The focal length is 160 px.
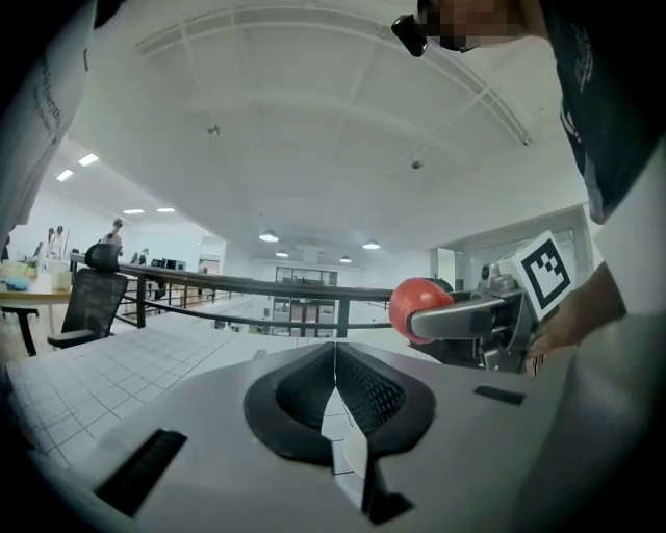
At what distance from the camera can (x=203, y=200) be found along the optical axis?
278.3 cm

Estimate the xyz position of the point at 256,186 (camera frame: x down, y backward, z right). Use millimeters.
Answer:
(-2012, -3540, -1992)

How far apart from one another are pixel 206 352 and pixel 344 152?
3.431 meters

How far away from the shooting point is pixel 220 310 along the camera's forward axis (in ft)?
12.907

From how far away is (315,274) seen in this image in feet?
21.037

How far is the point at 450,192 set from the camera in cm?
309.0

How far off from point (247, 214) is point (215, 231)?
1285mm

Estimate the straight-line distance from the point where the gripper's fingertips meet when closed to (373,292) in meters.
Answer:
0.898

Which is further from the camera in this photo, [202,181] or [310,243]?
[310,243]

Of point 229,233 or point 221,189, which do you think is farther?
point 229,233

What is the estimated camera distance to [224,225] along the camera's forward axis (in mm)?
3900

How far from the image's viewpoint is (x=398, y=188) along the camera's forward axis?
345.4 cm

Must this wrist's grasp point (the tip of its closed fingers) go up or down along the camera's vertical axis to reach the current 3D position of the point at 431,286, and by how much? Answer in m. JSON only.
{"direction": "up", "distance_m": 0.029}

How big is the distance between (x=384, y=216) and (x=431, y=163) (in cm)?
211.0

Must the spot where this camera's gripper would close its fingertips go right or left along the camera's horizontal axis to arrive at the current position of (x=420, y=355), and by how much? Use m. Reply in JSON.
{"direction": "right", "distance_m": 0.356}

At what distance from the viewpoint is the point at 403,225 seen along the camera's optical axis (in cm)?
480.8

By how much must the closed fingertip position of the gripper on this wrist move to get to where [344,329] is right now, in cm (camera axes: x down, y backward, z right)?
(34.2, -81.1, 5.7)

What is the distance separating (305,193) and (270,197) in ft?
3.387

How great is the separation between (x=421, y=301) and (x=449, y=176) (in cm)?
411.3

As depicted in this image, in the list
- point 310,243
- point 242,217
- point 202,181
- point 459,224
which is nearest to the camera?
point 202,181

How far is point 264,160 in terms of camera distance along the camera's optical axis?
9.199 feet

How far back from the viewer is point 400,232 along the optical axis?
5.021 meters

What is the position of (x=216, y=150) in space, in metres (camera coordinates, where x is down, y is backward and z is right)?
(-2.338, -2.317, -2.384)

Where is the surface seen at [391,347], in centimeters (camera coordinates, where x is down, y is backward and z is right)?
(39.6, -68.2, 27.7)

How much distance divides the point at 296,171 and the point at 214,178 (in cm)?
189.0

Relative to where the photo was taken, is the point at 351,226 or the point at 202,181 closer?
the point at 202,181

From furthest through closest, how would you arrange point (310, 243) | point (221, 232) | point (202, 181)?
1. point (310, 243)
2. point (221, 232)
3. point (202, 181)
